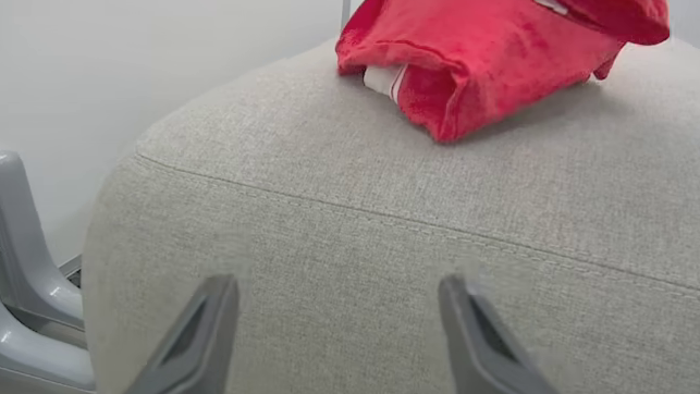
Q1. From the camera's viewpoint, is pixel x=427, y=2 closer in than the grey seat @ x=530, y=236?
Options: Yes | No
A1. No

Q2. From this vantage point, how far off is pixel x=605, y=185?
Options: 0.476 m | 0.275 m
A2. 0.275 m

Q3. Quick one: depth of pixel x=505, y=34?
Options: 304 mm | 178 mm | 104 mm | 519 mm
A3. 304 mm

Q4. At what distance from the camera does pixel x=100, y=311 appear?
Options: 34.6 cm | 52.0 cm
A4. 34.6 cm

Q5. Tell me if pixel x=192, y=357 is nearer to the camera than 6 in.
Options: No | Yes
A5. Yes

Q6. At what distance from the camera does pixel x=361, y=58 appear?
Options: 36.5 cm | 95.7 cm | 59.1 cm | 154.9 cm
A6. 36.5 cm

